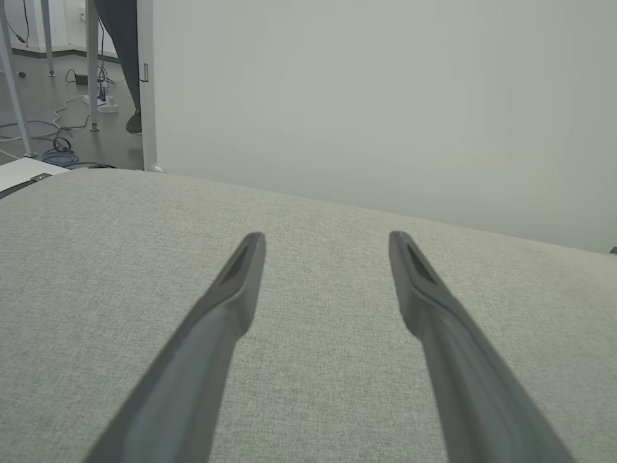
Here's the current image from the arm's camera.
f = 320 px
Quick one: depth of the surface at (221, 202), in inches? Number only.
15.9
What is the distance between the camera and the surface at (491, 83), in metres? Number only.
0.568
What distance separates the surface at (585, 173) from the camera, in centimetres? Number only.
65.0
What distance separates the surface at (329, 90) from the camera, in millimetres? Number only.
596
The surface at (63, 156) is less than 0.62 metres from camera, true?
No.
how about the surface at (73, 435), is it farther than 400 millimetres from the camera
No.
